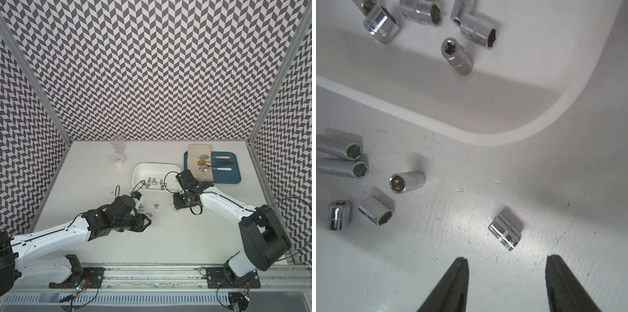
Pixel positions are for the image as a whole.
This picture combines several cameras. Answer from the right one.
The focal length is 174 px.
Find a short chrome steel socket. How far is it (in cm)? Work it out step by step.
Position in the image: (504, 233)
Edge pixels: (493, 220), (516, 244)
Span in pixels = √((516 - 493)² + (244 - 220)²) = 33 px
True span ≈ 2.7 cm
Distance = focal length × true span / span in pixels = 174 × 2.7 / 33 = 14.2 cm
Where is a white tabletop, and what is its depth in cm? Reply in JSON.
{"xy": [611, 189], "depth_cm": 13.3}
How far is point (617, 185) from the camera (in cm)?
13.3
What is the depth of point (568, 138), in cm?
13.9
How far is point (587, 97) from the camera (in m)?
0.134
